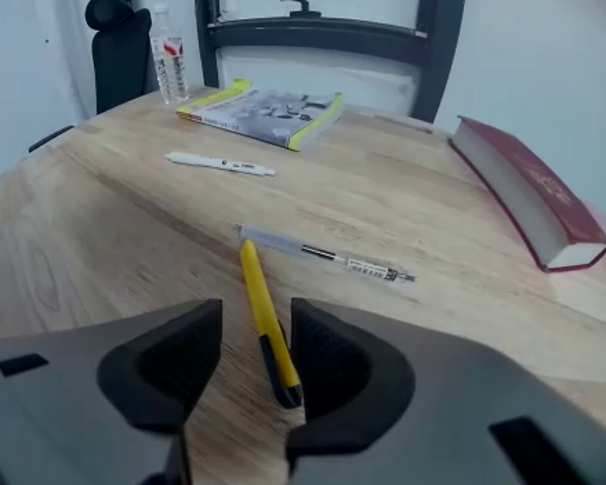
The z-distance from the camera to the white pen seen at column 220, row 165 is 8.1 in.
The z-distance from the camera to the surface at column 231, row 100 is 12.8 in.
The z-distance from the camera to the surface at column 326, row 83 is 26.3 in.
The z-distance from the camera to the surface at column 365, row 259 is 6.5 in.
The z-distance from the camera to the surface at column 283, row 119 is 10.9 in.
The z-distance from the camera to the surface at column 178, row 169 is 8.1 in.
